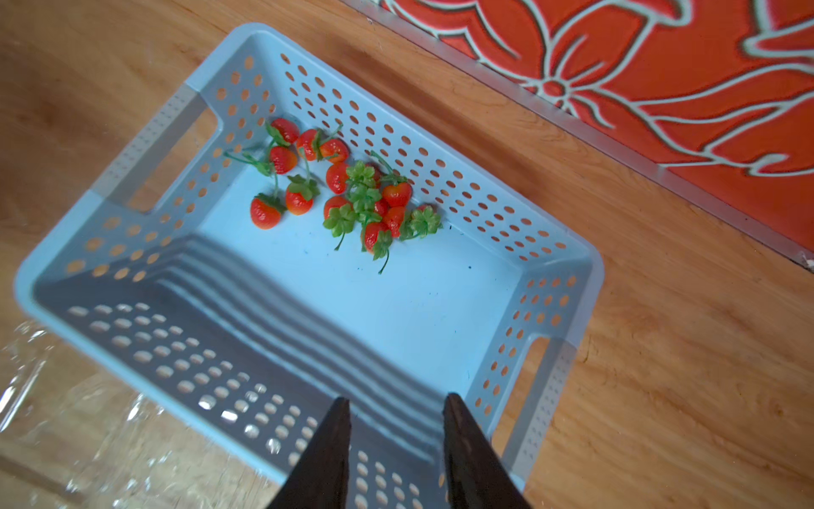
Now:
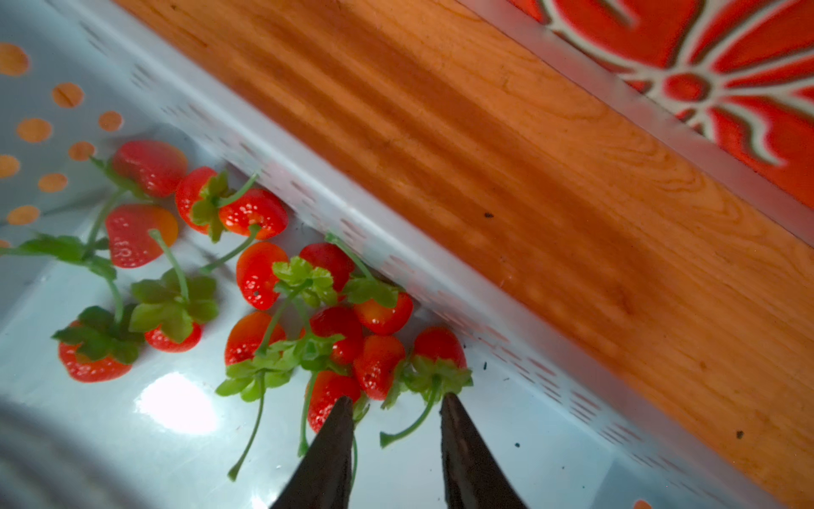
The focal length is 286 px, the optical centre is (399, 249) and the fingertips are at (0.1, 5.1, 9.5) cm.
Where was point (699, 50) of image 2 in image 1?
[552, 68]
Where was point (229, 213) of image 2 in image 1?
[325, 147]
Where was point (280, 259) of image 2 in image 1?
[349, 166]
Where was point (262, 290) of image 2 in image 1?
[339, 182]
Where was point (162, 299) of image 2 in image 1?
[299, 181]
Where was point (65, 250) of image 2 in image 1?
[255, 163]
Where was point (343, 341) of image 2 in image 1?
[380, 203]
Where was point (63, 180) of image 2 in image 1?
[251, 134]
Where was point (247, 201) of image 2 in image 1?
[332, 142]
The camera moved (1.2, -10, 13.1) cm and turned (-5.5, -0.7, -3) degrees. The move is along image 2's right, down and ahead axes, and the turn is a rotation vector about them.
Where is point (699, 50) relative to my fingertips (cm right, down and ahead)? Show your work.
Same point in image 1: (552, 68)
Lens distortion: small
Corrected for the turn = (552, 68) rotated by (5.5, 0.7, 3) degrees = (578, 35)
Parallax in x = 578 − 699 = -121 px
Pixels from centre = 578 − 399 = 179 px
Depth = (focal length × move right − pixels from centre × move ahead) ÷ parallax = (286 × 1.2 − 179 × 13.1) ÷ (-121) = (343.2 − 2344.9) ÷ (-121) = -2001.7 ÷ (-121) = 16.5 cm
Right of the camera ≈ 17.5 cm
Down from the camera ≈ -10.7 cm
Offset = (right, down, depth) − fingertips = (17.5, -10.7, 16.5) − (0.1, 5.1, 9.5) = (17.4, -15.8, 7.0) cm
Between the fingers? no
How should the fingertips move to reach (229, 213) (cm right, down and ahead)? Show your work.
Same point in image 1: (325, 147)
Lens distortion: small
Corrected for the turn = (325, 147) rotated by (5.5, 0.7, 3) degrees = (332, 111)
Parallax in x = 332 − 229 = 103 px
Pixels from centre = 332 − 399 = -67 px
Depth = (focal length × move right − pixels from centre × move ahead) ÷ parallax = (286 × 1.2 − (-67) × 13.1) ÷ 103 = (343.2 − (-877.7)) ÷ 103 = 1220.9 ÷ 103 = 11.9 cm
Right of the camera ≈ -7.1 cm
Down from the camera ≈ -1.3 cm
Offset = (right, down, depth) − fingertips = (-7.1, -1.3, 11.9) − (0.1, 5.1, 9.5) = (-7.2, -6.4, 2.4) cm
Between the fingers? no
